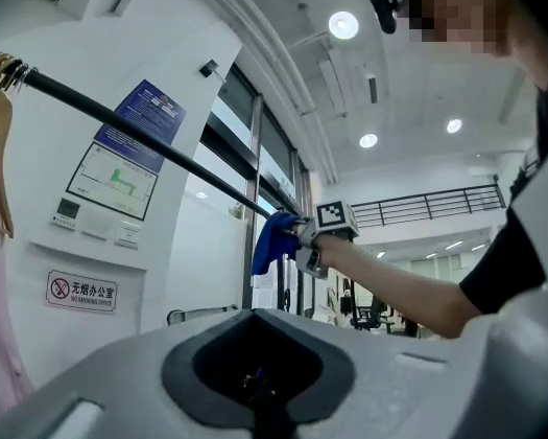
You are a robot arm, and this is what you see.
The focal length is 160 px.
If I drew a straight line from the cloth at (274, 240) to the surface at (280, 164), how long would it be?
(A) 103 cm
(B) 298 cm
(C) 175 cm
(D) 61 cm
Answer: B
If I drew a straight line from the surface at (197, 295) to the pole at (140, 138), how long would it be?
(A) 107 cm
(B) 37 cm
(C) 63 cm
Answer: A
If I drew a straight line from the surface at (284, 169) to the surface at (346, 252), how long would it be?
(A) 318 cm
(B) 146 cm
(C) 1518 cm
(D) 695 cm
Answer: A
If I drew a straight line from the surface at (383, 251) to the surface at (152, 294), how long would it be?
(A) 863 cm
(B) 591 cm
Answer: B
